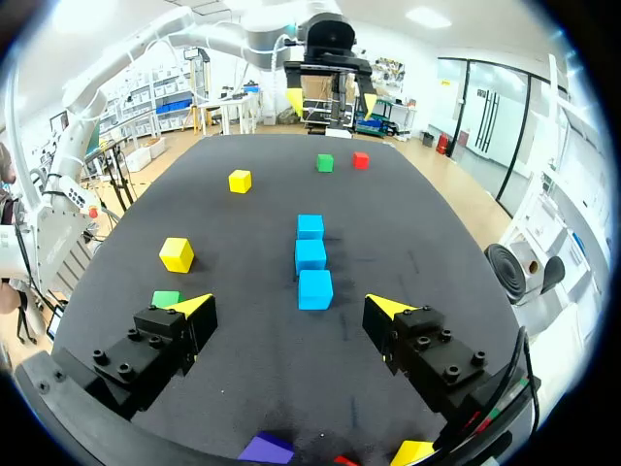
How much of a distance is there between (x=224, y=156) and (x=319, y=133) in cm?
260.2

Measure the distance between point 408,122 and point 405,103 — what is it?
46.4 centimetres

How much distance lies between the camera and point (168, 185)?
0.372 metres

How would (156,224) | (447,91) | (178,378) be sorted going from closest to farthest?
(178,378) < (156,224) < (447,91)

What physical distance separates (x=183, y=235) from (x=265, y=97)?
4106mm

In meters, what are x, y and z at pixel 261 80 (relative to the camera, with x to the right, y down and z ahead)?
(-0.679, -2.797, 3.182)

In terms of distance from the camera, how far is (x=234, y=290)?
0.206 metres

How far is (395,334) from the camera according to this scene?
0.213 feet

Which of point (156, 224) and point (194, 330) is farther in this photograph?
point (156, 224)

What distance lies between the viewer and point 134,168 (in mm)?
2103

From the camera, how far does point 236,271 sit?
22.7cm

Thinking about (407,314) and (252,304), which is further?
(252,304)

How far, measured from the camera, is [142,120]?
125.52 inches

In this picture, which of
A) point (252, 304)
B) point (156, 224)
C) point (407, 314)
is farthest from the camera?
point (156, 224)

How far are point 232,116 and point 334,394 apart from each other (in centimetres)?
426.7

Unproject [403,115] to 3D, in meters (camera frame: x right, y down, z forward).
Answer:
(2.307, -2.403, 3.553)

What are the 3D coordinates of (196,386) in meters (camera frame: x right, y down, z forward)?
(-0.088, 0.141, 0.121)

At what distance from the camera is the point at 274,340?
16.7 centimetres

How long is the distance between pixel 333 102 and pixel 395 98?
8.044 feet

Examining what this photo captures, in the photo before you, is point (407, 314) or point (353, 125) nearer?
point (407, 314)

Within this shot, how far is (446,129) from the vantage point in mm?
3255

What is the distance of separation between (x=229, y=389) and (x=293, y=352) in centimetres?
6.8

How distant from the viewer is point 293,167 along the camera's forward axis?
0.442 m
